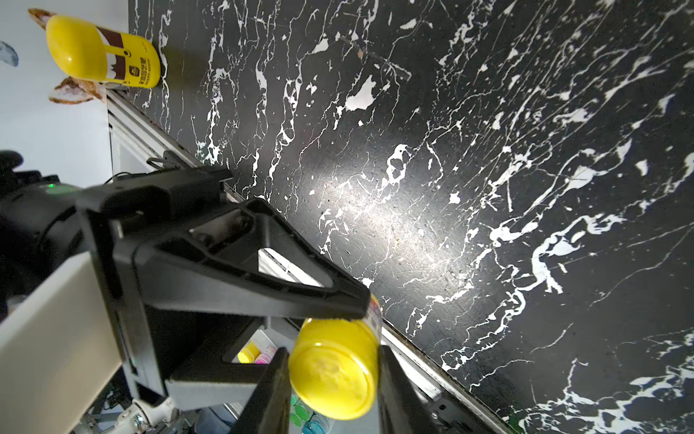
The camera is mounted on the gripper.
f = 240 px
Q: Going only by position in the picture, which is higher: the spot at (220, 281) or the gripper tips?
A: the spot at (220, 281)
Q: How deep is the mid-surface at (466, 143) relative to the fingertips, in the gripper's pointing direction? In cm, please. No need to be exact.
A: 19
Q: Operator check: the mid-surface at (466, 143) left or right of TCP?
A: right
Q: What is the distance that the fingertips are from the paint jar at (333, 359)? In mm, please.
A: 17
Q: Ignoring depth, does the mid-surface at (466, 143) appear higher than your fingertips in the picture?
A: yes
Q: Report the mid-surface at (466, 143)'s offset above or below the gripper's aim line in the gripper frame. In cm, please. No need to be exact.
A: up by 4
